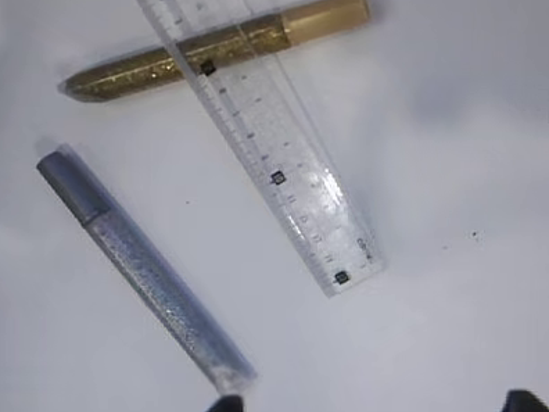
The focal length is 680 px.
Prompt: What's the physical length of the silver glue pen? Answer in a sentence.
Response: Measured along its longest side, the silver glue pen is about 5.2 inches.

Prompt: To grasp the silver glue pen, what opening width is needed? Answer in a sentence.
Response: The span of the silver glue pen from edge to edge is 0.7 inches.

